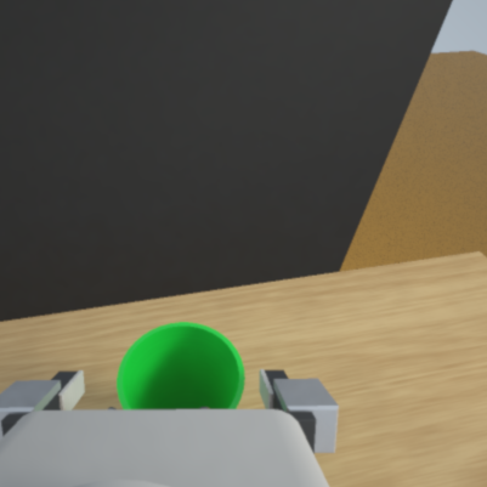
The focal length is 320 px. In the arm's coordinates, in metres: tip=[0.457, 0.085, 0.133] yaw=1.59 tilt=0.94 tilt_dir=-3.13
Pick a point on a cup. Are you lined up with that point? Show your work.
Cup: pixel (181, 369)
Where the gripper would land if it went straight down: (182, 446)
Gap right in the picture: about 0.002 m
Gap up in the picture: about 0.032 m
Picture right, in the arm's axes = (cos(yaw), sin(yaw)) = (cos(1.59), sin(1.59)) = (-0.019, 1.000)
Picture up, in the arm's axes = (-sin(yaw), cos(yaw)) = (-1.000, -0.019)
Move = gap right * picture right + gap up * picture up = 0.002 * (-0.019, 1.000) + 0.032 * (-1.000, -0.019) = (-0.032, 0.001) m
Goal = tip + move = (0.457, 0.085) + (-0.032, 0.001) = (0.425, 0.086) m
Length of the move = sqrt((-0.032)^2 + 0.001^2) = 0.032 m
Lined up (within 0.02 m)? 0.032 >= 0.02, so no
